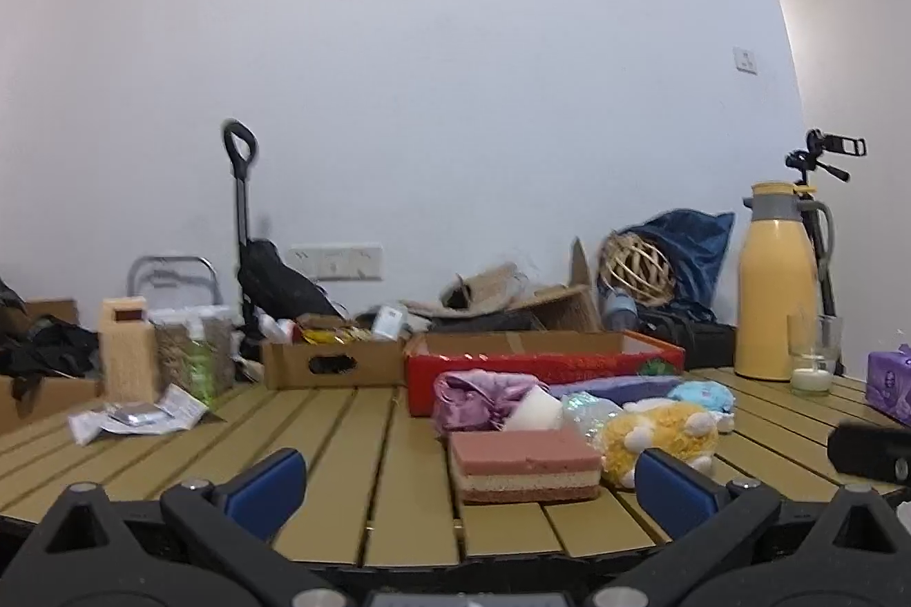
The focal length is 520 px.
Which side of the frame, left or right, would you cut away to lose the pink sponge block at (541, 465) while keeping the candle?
left

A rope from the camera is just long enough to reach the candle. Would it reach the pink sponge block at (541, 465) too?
yes

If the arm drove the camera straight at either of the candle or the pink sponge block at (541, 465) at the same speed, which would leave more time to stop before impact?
the candle

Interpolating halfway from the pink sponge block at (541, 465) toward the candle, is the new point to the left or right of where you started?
right

